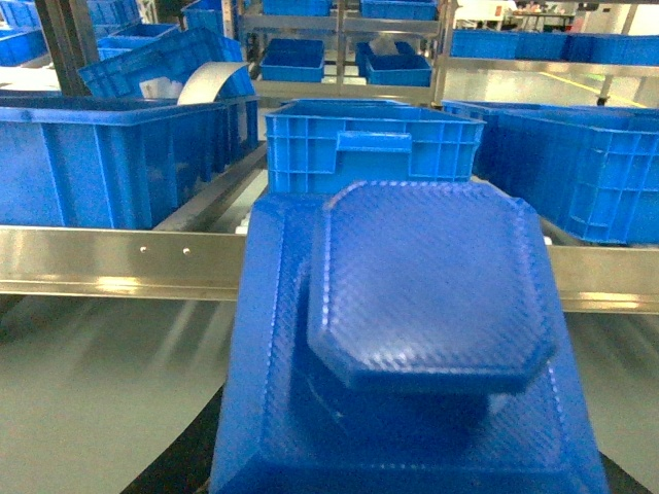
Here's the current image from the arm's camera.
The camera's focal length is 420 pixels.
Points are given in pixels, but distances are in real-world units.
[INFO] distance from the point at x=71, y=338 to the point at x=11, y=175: 51.3 cm
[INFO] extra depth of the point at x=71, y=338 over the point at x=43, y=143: 41.4 cm
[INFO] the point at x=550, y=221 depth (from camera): 69.2 cm
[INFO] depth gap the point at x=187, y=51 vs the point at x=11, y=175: 41.4 cm
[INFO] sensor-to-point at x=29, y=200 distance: 53.4 cm
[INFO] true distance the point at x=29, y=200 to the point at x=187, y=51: 56.1 cm
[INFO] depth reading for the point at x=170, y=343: 89.6 cm
